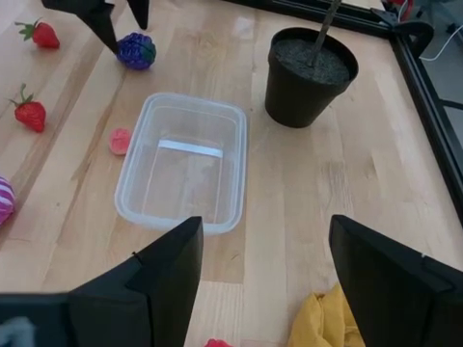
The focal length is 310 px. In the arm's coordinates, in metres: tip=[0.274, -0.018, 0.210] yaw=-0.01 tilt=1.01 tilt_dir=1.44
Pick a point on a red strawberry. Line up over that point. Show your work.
Red strawberry: at (29, 112)
Spot straight below the gripper: (202, 336)
Offset right in the image ≈ -0.215 m
Offset up in the image ≈ 0.219 m
Image right, in the arm's axes = (cos(yaw), sin(yaw)) = (cos(-0.01), sin(-0.01)) = (1.000, -0.010)
Image up, in the arm's axes = (-sin(yaw), cos(yaw)) = (0.010, 1.000)
Move = offset right · image right + offset up · image up = -0.215 · (1.000, -0.010) + 0.219 · (0.010, 1.000) = (-0.213, 0.221) m
Goal = tip + move = (0.274, -0.018) + (-0.213, 0.221) = (0.061, 0.203) m
Length of the move = √((-0.213)² + 0.221²) = 0.307 m
Lined up before moving (within 0.02 m)? 0.307 ≥ 0.02, so no
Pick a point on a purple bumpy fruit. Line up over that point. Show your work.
Purple bumpy fruit: at (136, 47)
Spot straight below the gripper: (202, 336)
Offset right in the image ≈ -0.119 m
Offset up in the image ≈ 0.349 m
Image right, in the arm's axes = (cos(yaw), sin(yaw)) = (cos(-0.01), sin(-0.01)) = (1.000, -0.010)
Image up, in the arm's axes = (-sin(yaw), cos(yaw)) = (0.010, 1.000)
Move = offset right · image right + offset up · image up = -0.119 · (1.000, -0.010) + 0.349 · (0.010, 1.000) = (-0.116, 0.350) m
Goal = tip + move = (0.274, -0.018) + (-0.116, 0.350) = (0.158, 0.332) m
Length of the move = √((-0.116)² + 0.350²) = 0.369 m
Lined up before moving (within 0.02 m)? 0.369 ≥ 0.02, so no
